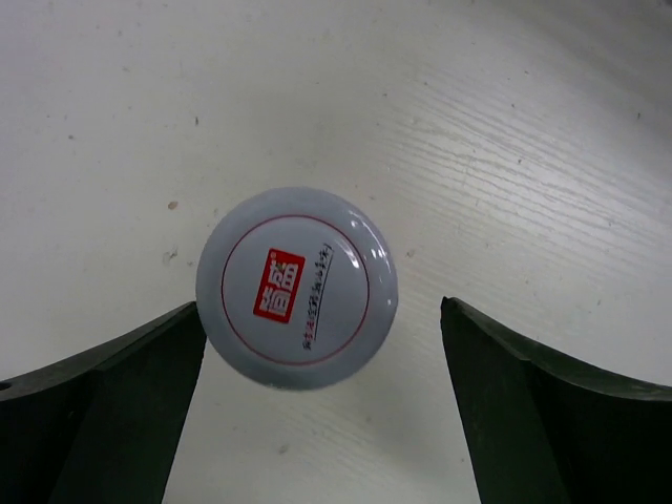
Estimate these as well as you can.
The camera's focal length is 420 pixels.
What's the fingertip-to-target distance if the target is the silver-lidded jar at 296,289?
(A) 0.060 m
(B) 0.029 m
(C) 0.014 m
(B) 0.029 m
